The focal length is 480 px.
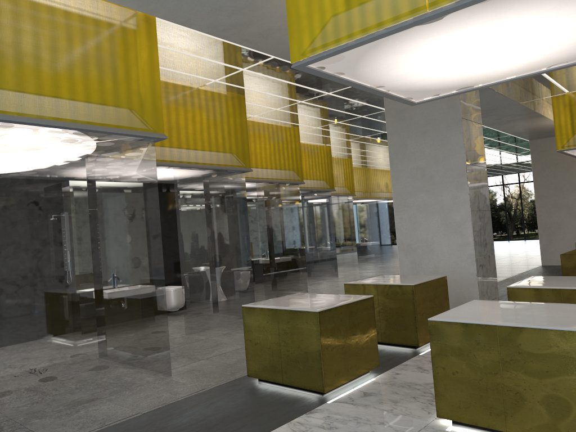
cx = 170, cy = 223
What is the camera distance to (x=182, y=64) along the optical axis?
10236mm

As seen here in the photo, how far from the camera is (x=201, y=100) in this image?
11.7 metres

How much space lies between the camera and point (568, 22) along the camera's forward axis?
495 cm

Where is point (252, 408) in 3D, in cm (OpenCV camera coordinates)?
(101, 234, 607)

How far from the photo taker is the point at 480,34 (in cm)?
510

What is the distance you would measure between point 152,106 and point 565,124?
48.4 ft

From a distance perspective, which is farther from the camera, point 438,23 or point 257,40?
point 257,40

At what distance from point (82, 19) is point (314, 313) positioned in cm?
526

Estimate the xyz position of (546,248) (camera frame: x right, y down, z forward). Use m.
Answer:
(15.88, 1.08, 20.32)

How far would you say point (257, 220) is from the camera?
841 inches

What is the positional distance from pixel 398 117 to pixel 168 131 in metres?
5.43

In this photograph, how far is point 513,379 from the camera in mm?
4624

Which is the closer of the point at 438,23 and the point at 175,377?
the point at 438,23

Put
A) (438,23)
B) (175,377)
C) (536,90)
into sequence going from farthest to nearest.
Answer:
(536,90), (175,377), (438,23)

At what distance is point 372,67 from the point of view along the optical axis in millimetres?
5947

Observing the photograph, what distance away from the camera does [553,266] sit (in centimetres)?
1981

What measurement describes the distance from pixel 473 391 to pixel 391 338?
3711mm

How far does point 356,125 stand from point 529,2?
13.8 meters

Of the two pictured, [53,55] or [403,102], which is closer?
[53,55]

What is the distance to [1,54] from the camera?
6142mm

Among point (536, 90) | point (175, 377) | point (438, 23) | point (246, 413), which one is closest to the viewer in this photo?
point (438, 23)

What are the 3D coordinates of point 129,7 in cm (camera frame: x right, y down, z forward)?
(-55, -291, 646)

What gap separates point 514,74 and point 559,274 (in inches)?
568
